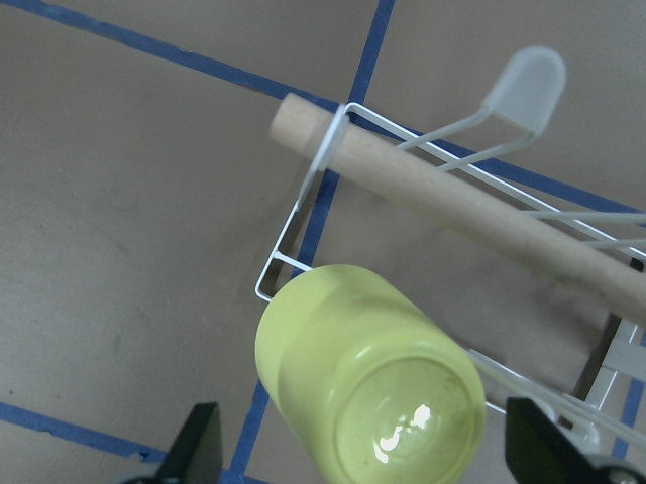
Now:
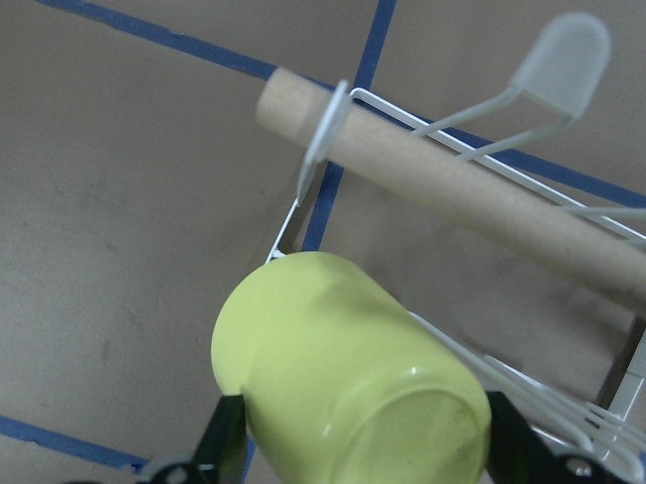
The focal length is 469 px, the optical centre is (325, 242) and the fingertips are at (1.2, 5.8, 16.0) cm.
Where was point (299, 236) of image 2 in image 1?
[298, 238]
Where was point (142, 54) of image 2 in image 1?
[153, 70]
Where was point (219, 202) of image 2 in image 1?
[224, 207]
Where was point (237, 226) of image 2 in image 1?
[240, 229]
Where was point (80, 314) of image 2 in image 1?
[93, 311]
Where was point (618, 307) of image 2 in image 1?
[593, 304]
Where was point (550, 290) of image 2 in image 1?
[531, 290]
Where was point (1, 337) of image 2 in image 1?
[18, 333]
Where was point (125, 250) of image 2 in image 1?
[136, 252]
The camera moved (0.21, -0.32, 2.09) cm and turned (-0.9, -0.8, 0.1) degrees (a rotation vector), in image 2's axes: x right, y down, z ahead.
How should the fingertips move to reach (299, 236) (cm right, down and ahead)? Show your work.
Same point in image 1: (298, 238)
Lens distortion: small
Corrected for the turn = (298, 238) rotated by (0.9, 0.8, -0.1) degrees = (305, 231)
Shift in x = 305 - 299 = 6 px, too small to triangulate
Depth ≈ 27.0 cm
Right of the camera = (x - centre x) * depth / focal length = (299 - 325) * 27.0 / 469 = -1.5 cm
Down from the camera = (y - centre y) * depth / focal length = (236 - 242) * 27.0 / 469 = -0.3 cm
From the fingertips = (right, down, depth) - fingertips = (-1.5, -0.3, 27.0) - (1.2, 5.8, 16.0) = (-2.7, -6.1, 11.0) cm
Would the fingertips close on that exact spot? no
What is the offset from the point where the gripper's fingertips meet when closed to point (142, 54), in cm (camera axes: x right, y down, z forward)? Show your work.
Same point in image 1: (153, 70)
Lens distortion: small
Corrected for the turn = (153, 70) rotated by (0.9, 0.8, -0.1) degrees = (159, 63)
Shift in x = 159 - 142 = 17 px
Pixels from centre = 159 - 325 = -166 px
Depth = (focal length * move right - pixels from centre * move ahead) / shift = (469 * 0.21 - (-166) * 2.09) / 17 = (98.49 - (-346.94)) / 17 = 445.43 / 17 = 26.2 cm
Right of the camera = (x - centre x) * depth / focal length = (142 - 325) * 26.2 / 469 = -10.2 cm
Down from the camera = (y - centre y) * depth / focal length = (54 - 242) * 26.2 / 469 = -10.5 cm
From the fingertips = (right, down, depth) - fingertips = (-10.2, -10.5, 26.2) - (1.2, 5.8, 16.0) = (-11.4, -16.3, 10.2) cm
Would the fingertips close on that exact spot? no
